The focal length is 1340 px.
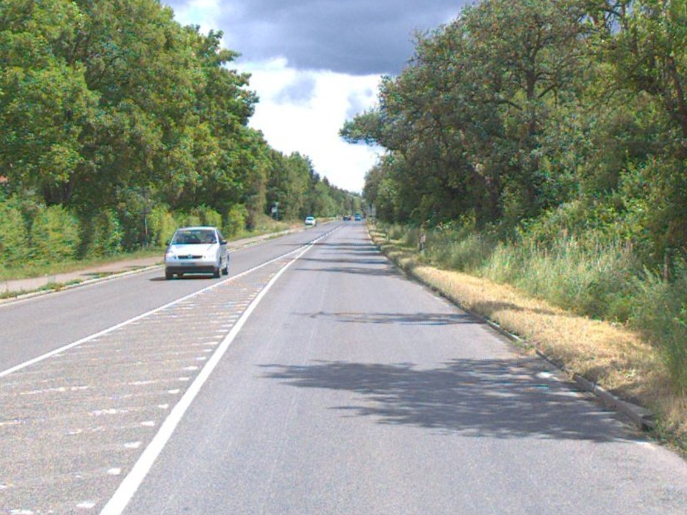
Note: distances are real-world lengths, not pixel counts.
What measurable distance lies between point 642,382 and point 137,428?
4.79 metres

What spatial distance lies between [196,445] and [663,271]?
553 inches

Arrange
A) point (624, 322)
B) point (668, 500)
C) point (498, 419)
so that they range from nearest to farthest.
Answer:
point (668, 500), point (498, 419), point (624, 322)

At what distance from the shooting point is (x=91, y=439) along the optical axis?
958 cm

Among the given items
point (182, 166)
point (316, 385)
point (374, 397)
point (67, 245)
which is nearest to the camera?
point (374, 397)

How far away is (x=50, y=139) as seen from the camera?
45756mm

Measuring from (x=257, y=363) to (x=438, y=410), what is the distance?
13.3 ft

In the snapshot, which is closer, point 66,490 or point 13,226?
point 66,490

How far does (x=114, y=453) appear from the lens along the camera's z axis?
9050 millimetres

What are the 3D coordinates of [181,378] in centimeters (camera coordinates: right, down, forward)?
(-161, 115, 1340)

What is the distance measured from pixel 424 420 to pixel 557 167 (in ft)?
112

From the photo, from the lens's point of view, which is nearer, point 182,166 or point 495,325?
point 495,325

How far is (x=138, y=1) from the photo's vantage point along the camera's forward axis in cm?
5678

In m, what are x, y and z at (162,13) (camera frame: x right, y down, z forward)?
(-8.41, -10.82, 62.22)

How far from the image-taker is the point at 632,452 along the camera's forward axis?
9.42m

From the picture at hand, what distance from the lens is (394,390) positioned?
1265 cm

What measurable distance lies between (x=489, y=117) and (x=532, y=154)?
1917 mm

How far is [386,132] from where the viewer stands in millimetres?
76358

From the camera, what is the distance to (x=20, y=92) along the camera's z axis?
43.9 metres

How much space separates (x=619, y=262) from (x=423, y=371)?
37.9 ft

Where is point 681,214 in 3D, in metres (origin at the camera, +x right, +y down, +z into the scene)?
(5.55, -0.67, 21.84)

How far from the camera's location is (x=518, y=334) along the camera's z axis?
733 inches

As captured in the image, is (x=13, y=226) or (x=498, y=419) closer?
(x=498, y=419)
